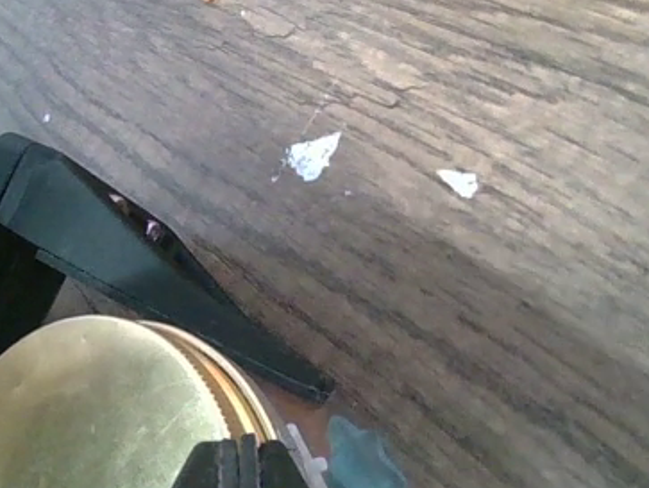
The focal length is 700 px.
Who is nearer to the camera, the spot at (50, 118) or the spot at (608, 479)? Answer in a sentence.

It looks like the spot at (608, 479) is nearer.

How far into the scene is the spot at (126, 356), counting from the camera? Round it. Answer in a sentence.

The depth is 11 centimeters.

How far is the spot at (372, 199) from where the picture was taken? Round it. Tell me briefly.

About 18 centimeters from the camera.

